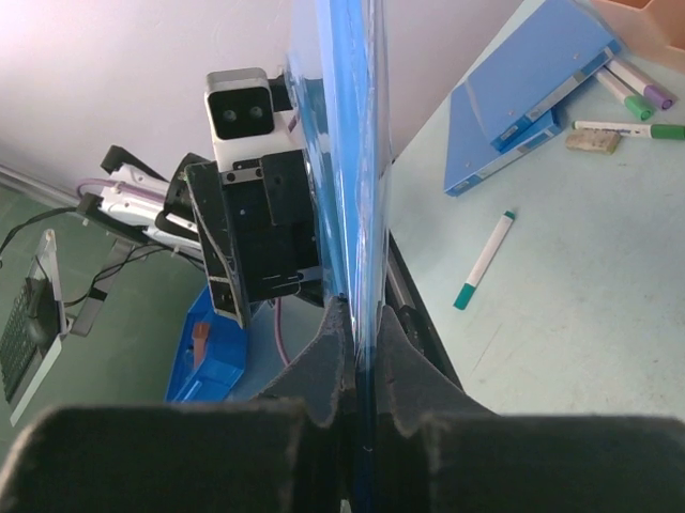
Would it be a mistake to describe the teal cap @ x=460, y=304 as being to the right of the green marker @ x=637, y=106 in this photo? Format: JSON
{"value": "yes"}
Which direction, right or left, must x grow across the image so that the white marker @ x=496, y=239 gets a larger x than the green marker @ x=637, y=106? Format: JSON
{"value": "left"}
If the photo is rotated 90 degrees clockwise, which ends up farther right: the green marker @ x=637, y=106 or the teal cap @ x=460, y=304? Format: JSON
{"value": "the green marker"}
